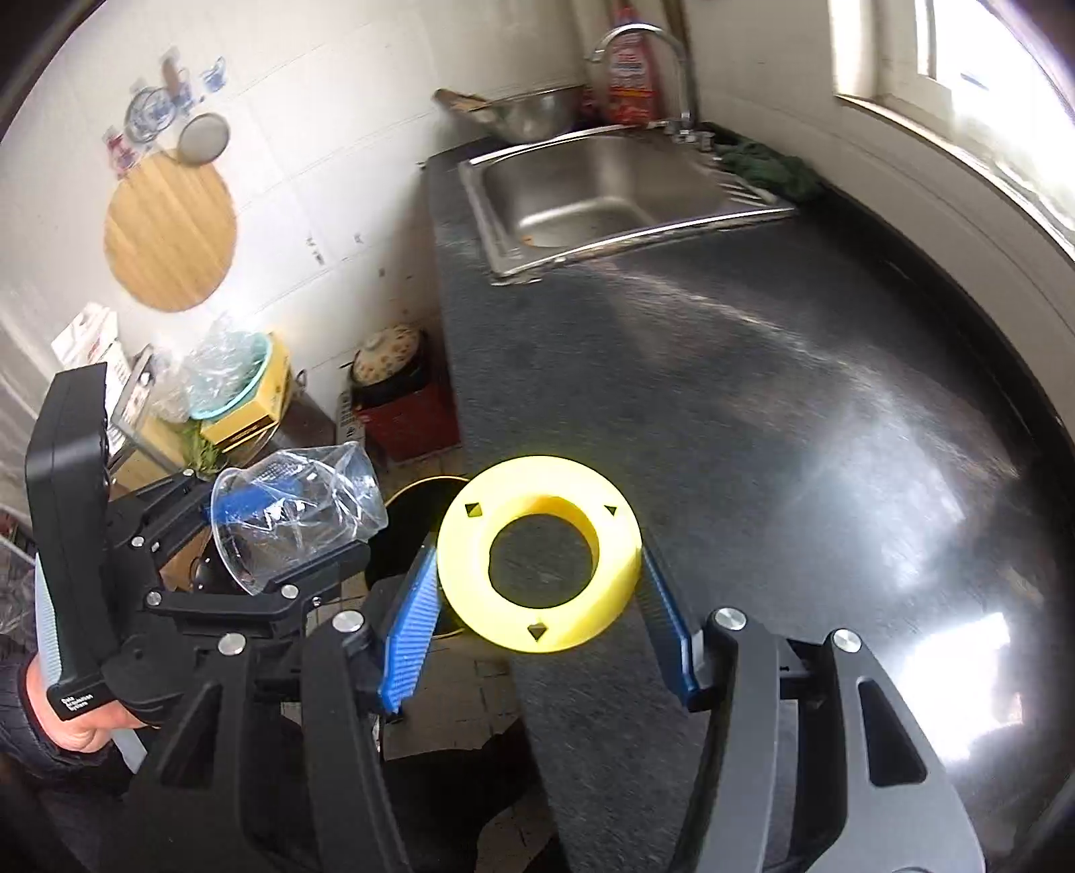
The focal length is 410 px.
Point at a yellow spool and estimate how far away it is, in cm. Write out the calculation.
Location: (565, 489)
Opposite edges: (438, 554), (640, 554)
Span in the image = 640 - 438 = 202 px
Real span ≈ 5.4 cm
Distance = focal length × real span / span in the image = 410 × 5.4 / 202 = 11.0 cm
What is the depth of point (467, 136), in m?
0.795
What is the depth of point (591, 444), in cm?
28.5
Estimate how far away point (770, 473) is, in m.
0.243
